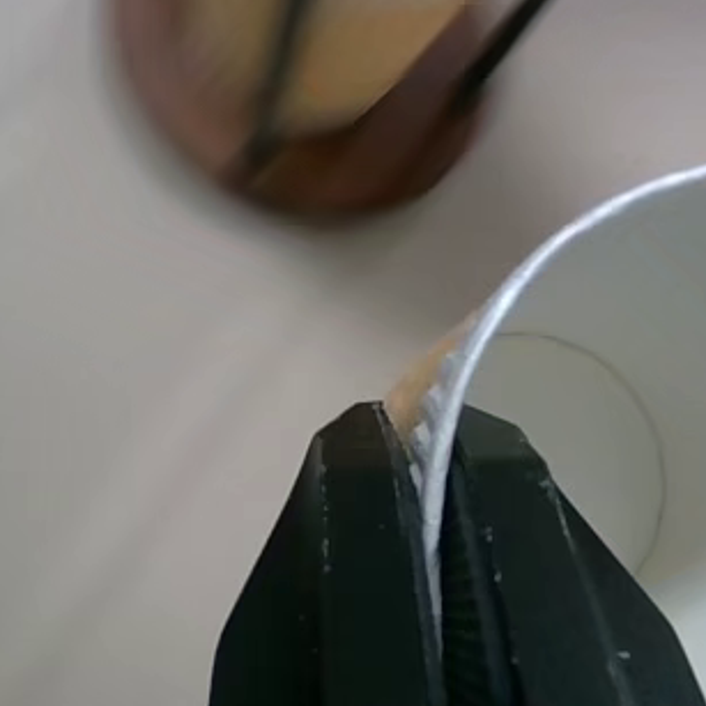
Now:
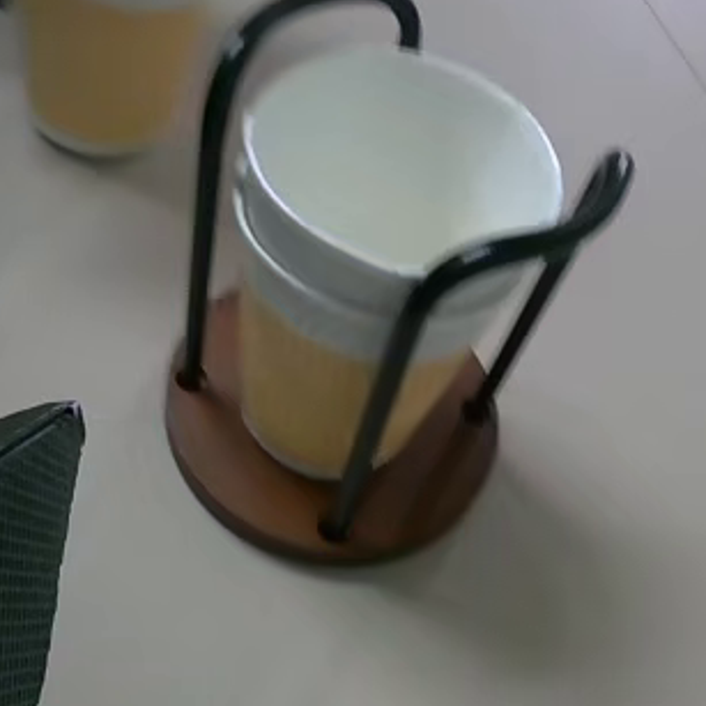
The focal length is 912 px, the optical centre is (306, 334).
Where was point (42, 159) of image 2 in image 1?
out of view
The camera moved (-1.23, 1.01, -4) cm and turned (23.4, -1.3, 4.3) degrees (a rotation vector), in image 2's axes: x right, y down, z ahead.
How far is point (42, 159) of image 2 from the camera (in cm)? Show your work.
Same point in image 1: out of view, so can't triangulate
Estimated depth: about 33.5 cm
